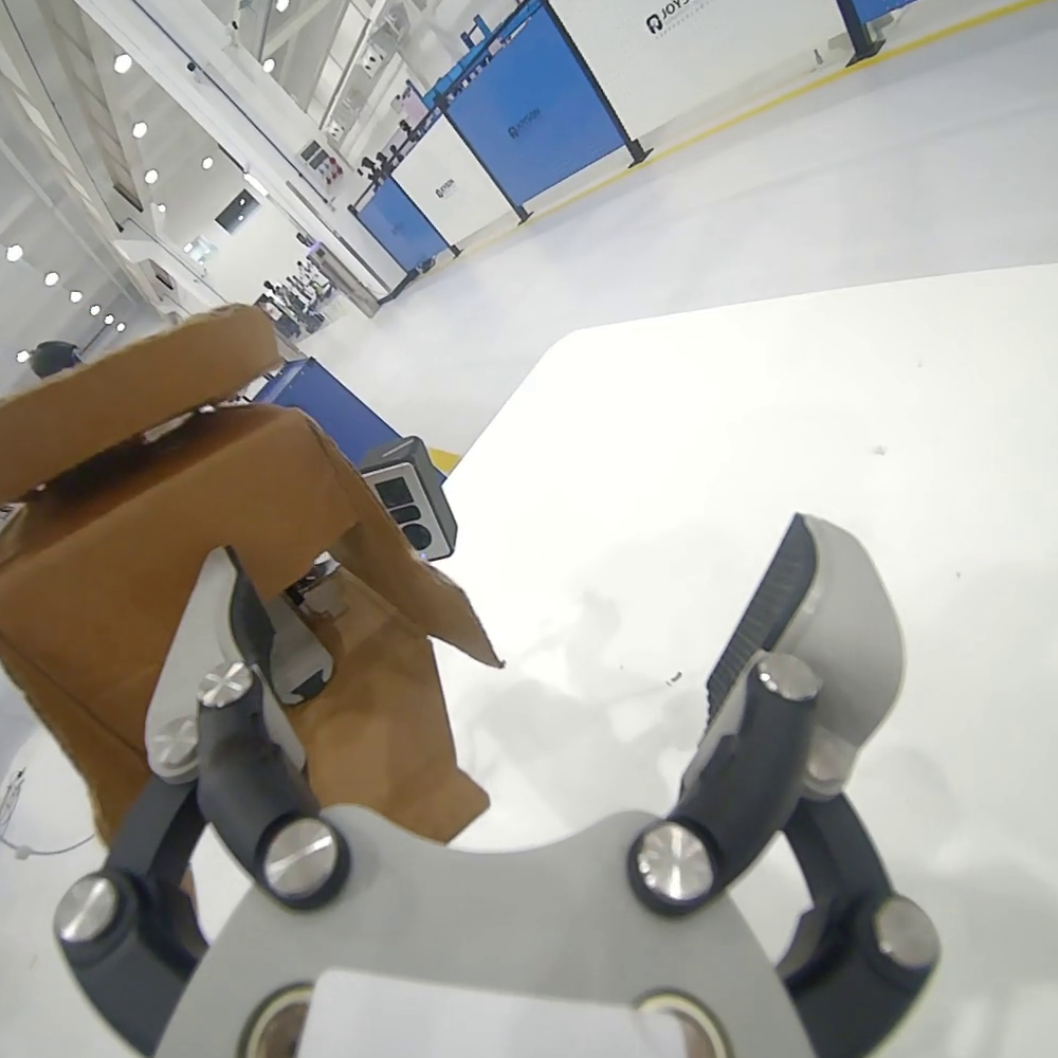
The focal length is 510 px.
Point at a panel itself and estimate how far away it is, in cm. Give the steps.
Pixel: (530, 115)
Opposite edges: (495, 57), (565, 177)
Apparent span = √((565 − 495)² + (177 − 57)²) = 139 px
Real span ≈ 89.1 cm
Depth = focal length × real span / apparent span = 510 × 89.1 / 139 = 326.9 cm
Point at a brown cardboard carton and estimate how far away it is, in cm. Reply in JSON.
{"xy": [78, 597], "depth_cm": 10.1}
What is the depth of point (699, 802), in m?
0.06
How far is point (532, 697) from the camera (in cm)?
40.1
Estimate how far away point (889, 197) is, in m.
1.50
